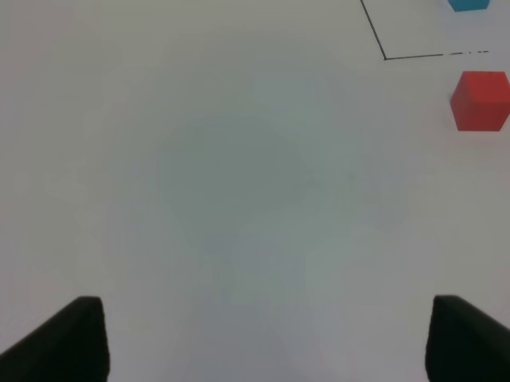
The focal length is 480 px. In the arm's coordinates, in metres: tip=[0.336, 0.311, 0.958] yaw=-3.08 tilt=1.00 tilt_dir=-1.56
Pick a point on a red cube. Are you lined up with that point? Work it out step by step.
Red cube: at (480, 100)
Where the gripper would land, going straight down: below the image
Error right in the image ≈ 0.211 m
Error up in the image ≈ 0.268 m
Image right, in the arm's axes = (cos(yaw), sin(yaw)) = (cos(-3.08), sin(-3.08)) = (-0.998, -0.062)
Image up, in the arm's axes = (-sin(yaw), cos(yaw)) = (0.062, -0.998)
Move = error right × image right + error up × image up = 0.211 × (-0.998, -0.062) + 0.268 × (0.062, -0.998) = (-0.194, -0.281) m
Goal = tip + move = (0.336, 0.311) + (-0.194, -0.281) = (0.142, 0.030) m
Length of the move = √((-0.194)² + (-0.281)²) = 0.341 m
Lined up (within 0.02 m)? 0.341 ≥ 0.02, so no
